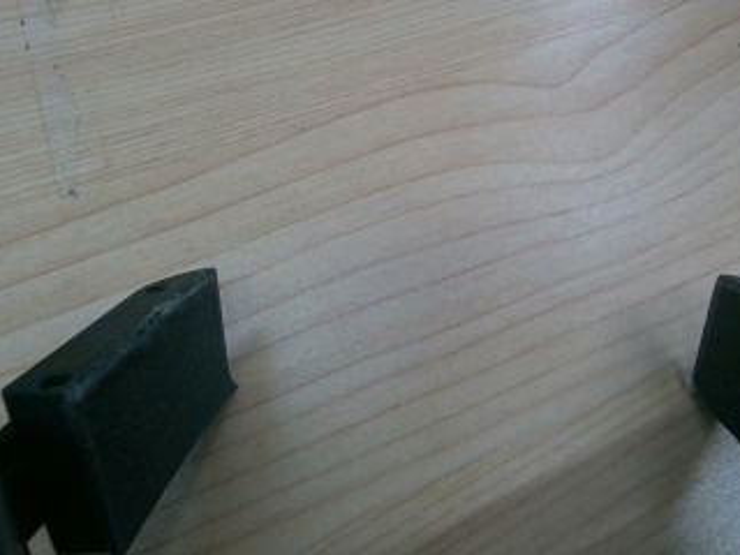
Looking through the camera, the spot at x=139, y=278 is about 11.3 cm away.
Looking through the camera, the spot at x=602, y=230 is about 11.0 cm away.
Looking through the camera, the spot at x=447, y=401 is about 9.8 cm away.
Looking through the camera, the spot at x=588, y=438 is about 9.2 cm away.
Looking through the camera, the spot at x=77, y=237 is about 11.9 cm away.
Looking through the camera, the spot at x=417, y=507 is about 9.0 cm away.
